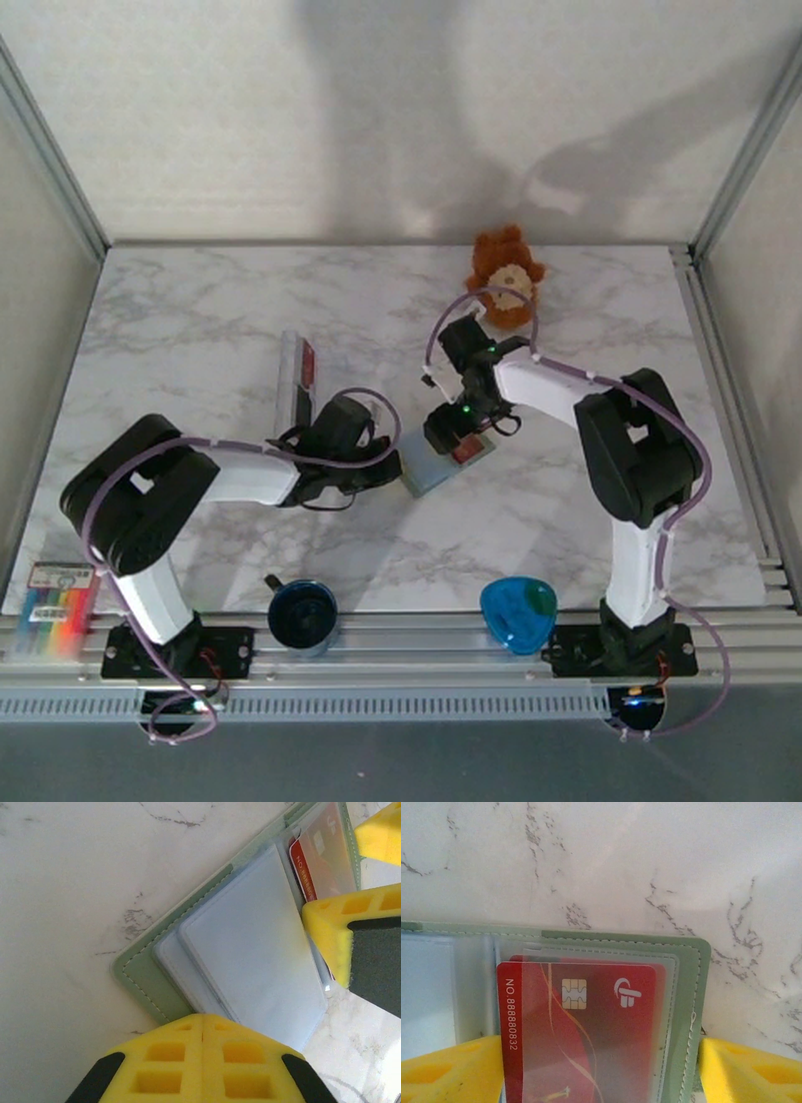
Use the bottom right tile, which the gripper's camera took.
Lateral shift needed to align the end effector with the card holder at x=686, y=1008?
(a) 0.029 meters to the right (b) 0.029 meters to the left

(a)

